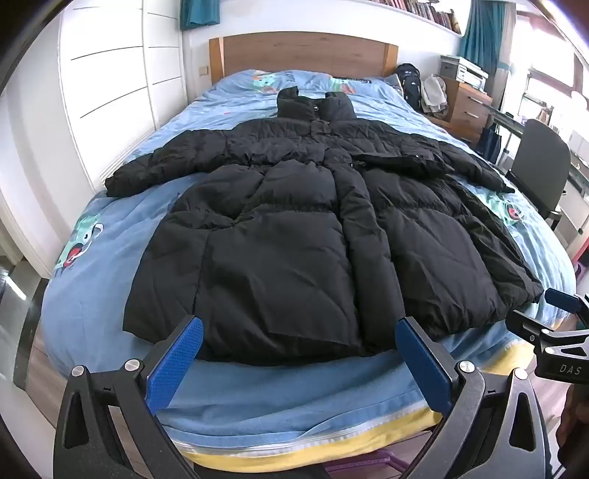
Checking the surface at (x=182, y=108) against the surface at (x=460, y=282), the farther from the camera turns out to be the surface at (x=182, y=108).
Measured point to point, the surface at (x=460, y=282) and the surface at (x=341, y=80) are 1.621 m apart.
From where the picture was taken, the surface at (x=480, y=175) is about 0.440 m away.
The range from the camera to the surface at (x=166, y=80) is 1.100 m.
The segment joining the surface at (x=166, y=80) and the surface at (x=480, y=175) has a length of 1.921 m.
